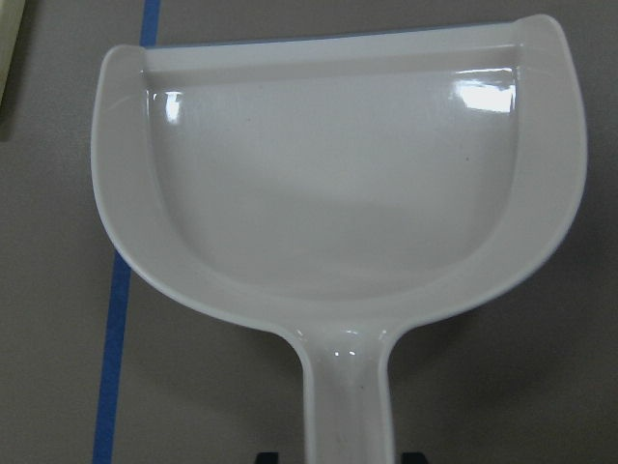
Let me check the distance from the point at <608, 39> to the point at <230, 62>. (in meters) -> 0.210
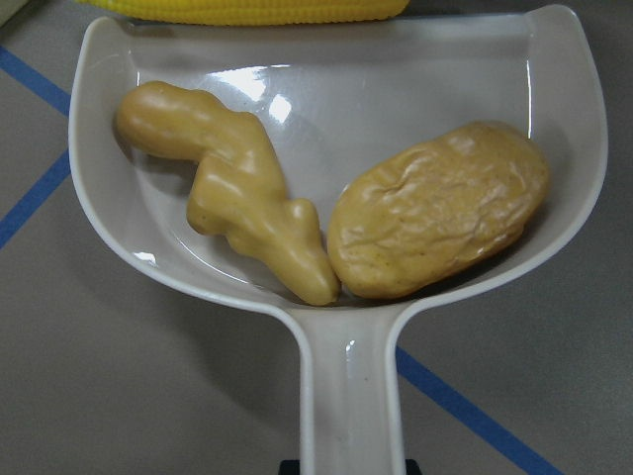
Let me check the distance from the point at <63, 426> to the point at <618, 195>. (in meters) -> 0.291
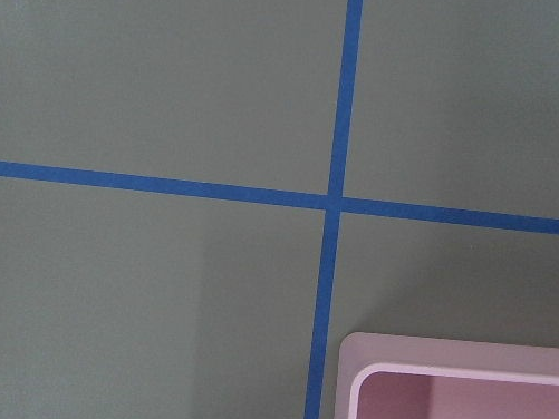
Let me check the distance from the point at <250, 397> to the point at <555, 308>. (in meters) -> 0.209
